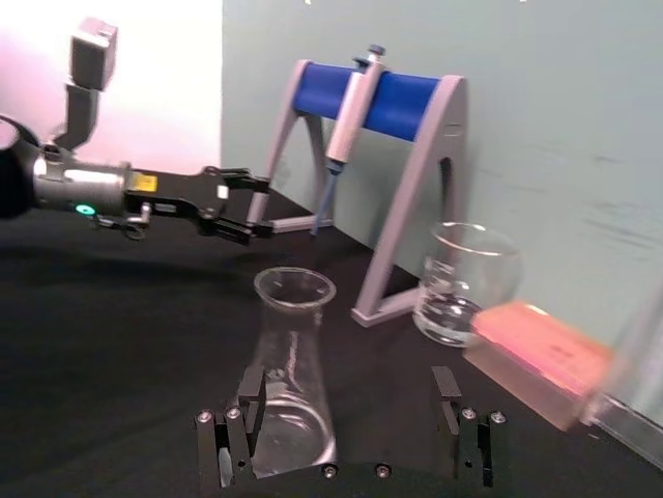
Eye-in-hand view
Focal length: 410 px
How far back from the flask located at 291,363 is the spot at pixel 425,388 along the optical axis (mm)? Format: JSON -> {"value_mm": 153}
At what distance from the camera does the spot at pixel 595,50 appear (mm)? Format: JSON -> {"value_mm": 376}
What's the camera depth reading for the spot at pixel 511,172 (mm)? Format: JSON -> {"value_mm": 462}
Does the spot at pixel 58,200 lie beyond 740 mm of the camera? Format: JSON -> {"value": false}
